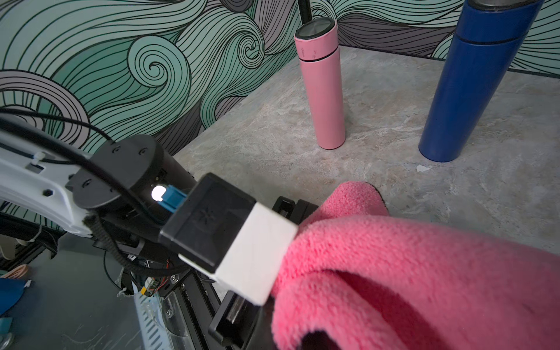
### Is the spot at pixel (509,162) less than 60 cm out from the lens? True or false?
true

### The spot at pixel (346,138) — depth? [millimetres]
451 mm

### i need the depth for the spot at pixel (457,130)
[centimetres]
29.9 cm

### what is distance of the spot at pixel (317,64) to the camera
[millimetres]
304 mm

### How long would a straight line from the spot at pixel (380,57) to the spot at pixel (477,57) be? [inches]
16.6 in

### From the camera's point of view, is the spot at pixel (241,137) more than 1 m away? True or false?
false

